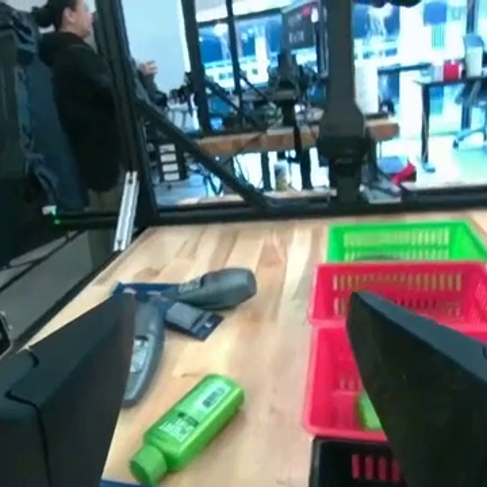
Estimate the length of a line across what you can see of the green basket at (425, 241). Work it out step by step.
Actual span ≈ 16.2 cm
Edge pixels: (329, 241), (482, 241)
Apparent span = 482 - 329 = 153 px
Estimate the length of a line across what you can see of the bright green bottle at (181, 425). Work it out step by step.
Actual span ≈ 3.6 cm
Edge pixels: (167, 411), (203, 448)
Apparent span = √((203 - 167)² + (448 - 411)²) = 52 px
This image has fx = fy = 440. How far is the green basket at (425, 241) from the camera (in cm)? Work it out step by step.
Depth = focal length × actual span / apparent span = 440 × 16.2 / 153 = 46.6 cm
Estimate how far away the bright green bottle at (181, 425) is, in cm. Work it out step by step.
Depth = focal length × actual span / apparent span = 440 × 3.6 / 52 = 30.5 cm
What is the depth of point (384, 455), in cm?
23.4
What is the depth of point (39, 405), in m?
0.061
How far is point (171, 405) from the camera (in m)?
0.369
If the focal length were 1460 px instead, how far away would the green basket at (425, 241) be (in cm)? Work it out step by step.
Depth = focal length × actual span / apparent span = 1460 × 16.2 / 153 = 154.6 cm
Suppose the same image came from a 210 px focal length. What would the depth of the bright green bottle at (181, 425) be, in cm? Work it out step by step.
Depth = focal length × actual span / apparent span = 210 × 3.6 / 52 = 14.5 cm
